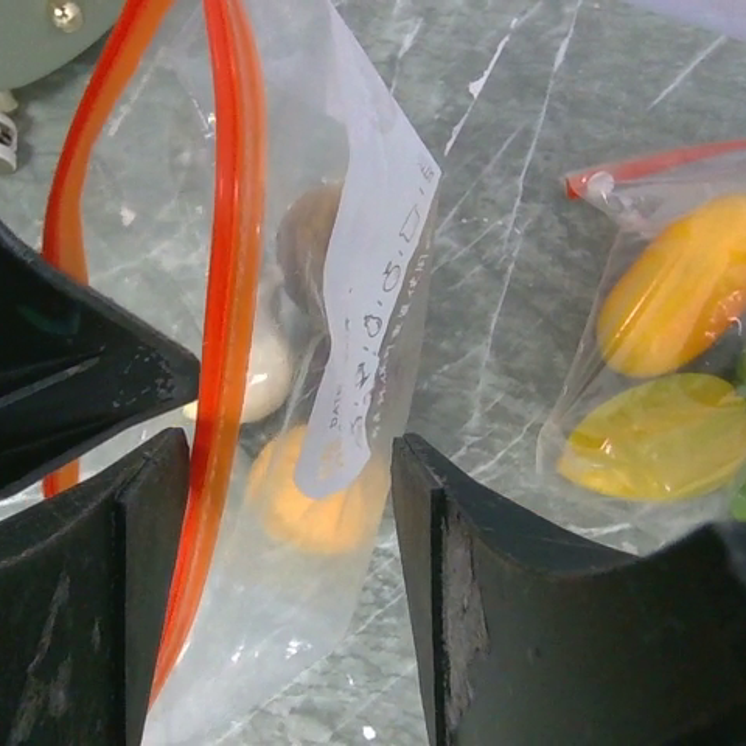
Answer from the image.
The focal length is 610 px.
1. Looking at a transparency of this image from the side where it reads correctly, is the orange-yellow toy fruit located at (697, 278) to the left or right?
right
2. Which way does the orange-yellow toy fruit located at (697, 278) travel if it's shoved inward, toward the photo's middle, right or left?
left
